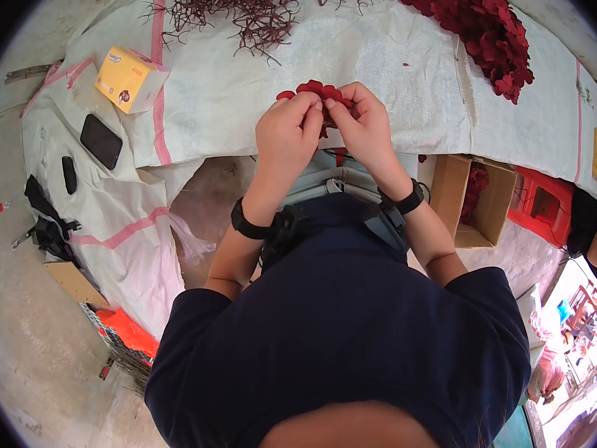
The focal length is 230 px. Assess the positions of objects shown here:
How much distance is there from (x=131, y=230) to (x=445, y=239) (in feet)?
2.558

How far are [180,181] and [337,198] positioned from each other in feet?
1.735

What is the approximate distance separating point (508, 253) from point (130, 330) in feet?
7.023

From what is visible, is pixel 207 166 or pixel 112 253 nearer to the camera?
pixel 112 253

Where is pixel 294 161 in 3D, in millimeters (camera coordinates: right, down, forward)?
(-4, -62, 224)

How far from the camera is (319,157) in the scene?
41.5cm

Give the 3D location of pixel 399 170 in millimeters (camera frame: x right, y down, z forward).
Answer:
(119, -64, 245)

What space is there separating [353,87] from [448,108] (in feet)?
0.753

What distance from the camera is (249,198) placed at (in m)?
0.266

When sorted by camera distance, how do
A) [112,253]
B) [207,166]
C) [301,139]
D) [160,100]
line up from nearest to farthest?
1. [301,139]
2. [160,100]
3. [112,253]
4. [207,166]

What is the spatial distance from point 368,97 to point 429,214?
16.7cm

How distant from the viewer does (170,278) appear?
771 millimetres

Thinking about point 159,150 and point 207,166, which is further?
point 207,166

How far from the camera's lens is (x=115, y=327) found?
58.2 cm

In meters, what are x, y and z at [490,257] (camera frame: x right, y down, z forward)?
(1.254, 0.208, 1.094)

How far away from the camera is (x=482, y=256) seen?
1.083 meters

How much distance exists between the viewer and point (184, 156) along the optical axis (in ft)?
1.236

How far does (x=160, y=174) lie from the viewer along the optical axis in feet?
1.984

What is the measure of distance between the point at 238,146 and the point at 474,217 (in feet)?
3.686

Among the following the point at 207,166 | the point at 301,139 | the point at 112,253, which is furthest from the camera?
the point at 207,166

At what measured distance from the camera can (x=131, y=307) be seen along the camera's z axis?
586mm

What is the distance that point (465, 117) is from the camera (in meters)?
0.302
